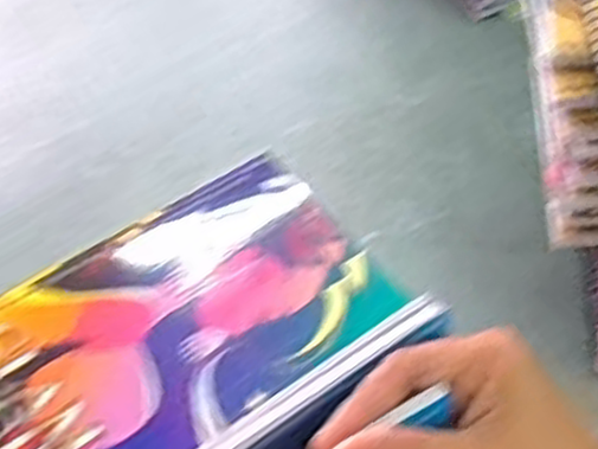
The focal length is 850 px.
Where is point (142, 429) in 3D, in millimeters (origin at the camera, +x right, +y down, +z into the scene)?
(-67, 93, 423)

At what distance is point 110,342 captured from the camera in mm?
455

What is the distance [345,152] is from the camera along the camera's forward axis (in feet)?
2.129

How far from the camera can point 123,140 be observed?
0.712 meters

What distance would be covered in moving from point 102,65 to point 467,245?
0.371 meters

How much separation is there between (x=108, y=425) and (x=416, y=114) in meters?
0.337

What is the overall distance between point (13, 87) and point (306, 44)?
0.759 feet

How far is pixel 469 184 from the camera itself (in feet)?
1.907

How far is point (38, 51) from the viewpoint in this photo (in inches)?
31.17

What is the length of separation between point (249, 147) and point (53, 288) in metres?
0.231

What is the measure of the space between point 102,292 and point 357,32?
0.361 meters

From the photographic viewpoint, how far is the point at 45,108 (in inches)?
29.35

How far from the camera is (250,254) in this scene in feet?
1.552

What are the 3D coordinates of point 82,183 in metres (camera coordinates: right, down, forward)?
(-0.151, -0.031, 0.687)

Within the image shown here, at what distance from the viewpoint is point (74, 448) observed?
423 millimetres

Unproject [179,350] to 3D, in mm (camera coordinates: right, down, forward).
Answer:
(-54, 60, 446)

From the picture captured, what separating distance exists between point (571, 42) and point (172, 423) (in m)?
0.248

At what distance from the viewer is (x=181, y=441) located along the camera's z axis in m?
0.412
